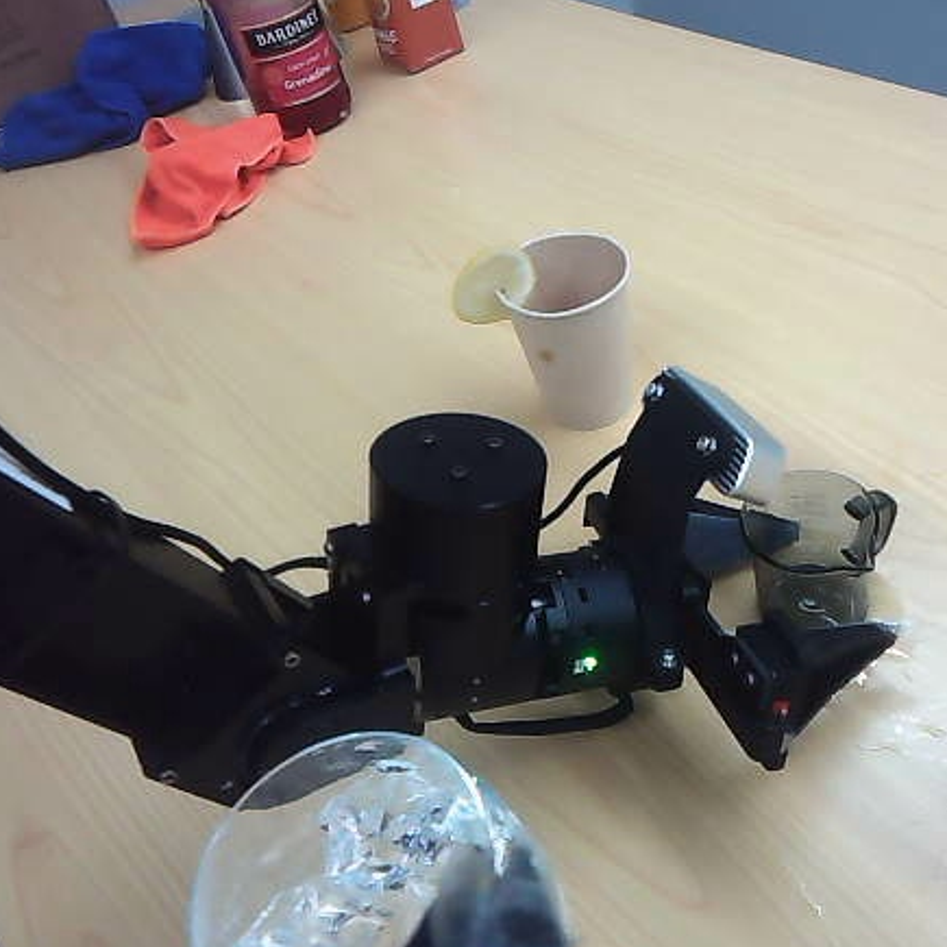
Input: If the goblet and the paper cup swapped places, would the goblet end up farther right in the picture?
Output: yes
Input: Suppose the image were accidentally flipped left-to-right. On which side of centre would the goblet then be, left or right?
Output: right
